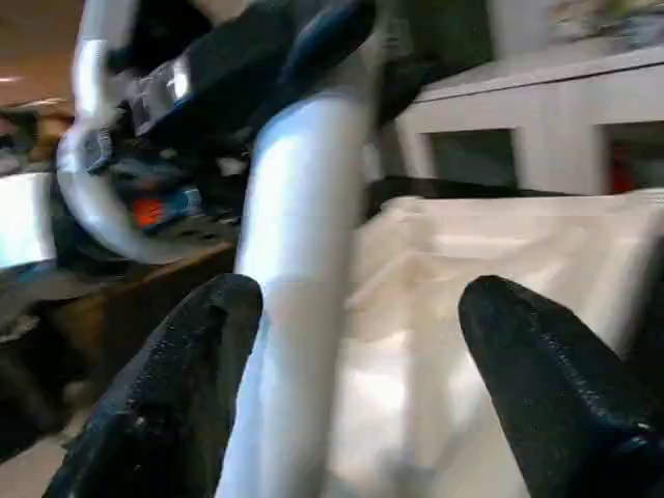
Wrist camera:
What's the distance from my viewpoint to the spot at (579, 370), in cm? ~6.9cm
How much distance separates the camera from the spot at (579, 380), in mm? ~68mm
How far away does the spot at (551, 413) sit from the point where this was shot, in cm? ~7.3cm
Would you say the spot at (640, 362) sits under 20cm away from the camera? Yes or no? No
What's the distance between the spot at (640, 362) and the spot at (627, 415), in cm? ~34.3cm
